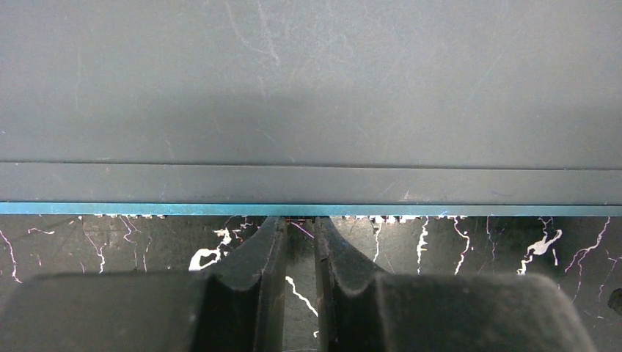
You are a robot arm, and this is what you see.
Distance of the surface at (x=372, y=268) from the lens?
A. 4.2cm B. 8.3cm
B.
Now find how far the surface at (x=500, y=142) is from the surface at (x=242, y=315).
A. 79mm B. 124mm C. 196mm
B.
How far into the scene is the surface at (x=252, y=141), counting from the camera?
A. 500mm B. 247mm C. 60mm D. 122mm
D.
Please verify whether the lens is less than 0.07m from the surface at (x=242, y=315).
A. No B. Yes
B.
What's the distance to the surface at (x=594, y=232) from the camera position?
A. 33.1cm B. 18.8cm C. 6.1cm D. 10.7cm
B.
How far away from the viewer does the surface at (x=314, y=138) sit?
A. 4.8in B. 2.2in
A.
